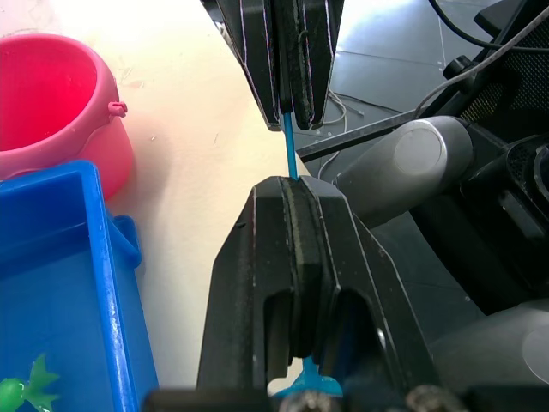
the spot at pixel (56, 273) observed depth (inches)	10
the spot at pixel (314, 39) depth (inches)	3
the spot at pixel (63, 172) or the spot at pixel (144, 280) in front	spot at pixel (63, 172)
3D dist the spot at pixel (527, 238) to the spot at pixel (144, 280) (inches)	16
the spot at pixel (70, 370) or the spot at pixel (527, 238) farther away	spot at pixel (527, 238)
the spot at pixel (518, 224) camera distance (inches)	15
